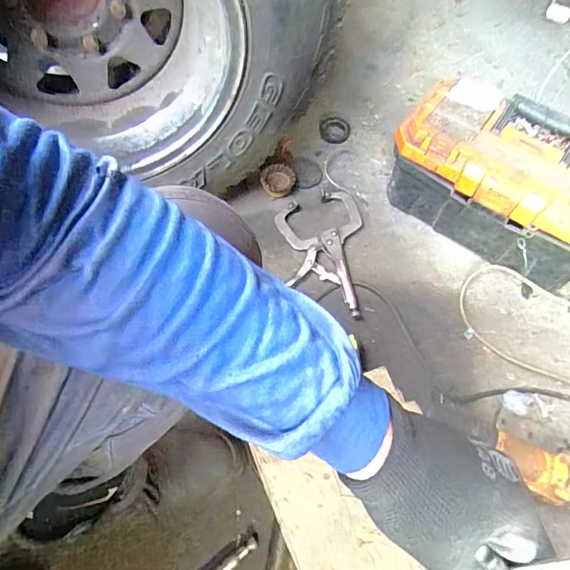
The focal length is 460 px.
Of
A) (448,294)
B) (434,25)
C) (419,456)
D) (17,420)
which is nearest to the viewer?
(419,456)

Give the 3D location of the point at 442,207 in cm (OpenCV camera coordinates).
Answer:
(28.1, -14.0, 81.2)

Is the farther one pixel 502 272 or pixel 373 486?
pixel 502 272

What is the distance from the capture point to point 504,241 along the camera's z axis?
2.552 feet

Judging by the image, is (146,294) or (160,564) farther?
(160,564)

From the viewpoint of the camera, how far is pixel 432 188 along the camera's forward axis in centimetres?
78.8

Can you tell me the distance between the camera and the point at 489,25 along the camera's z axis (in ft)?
4.15

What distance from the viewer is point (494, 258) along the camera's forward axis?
852mm

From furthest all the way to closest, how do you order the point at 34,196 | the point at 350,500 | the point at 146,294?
the point at 350,500 > the point at 146,294 > the point at 34,196

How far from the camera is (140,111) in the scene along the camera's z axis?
73.6 centimetres

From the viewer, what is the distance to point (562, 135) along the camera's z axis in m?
0.74

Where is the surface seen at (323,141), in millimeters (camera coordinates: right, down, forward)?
(84, -317, 992)

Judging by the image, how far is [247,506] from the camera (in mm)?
657

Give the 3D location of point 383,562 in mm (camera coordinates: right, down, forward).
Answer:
(81, 229, 386)

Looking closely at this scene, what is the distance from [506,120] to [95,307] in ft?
2.50

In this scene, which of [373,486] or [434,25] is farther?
[434,25]

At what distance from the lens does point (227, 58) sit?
24.59 inches

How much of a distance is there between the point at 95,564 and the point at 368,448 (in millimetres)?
547

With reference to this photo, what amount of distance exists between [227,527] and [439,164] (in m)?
0.64

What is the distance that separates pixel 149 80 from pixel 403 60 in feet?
2.34

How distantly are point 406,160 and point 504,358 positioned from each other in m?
0.38

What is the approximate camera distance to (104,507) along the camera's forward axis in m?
0.53

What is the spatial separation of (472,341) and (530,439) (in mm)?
172
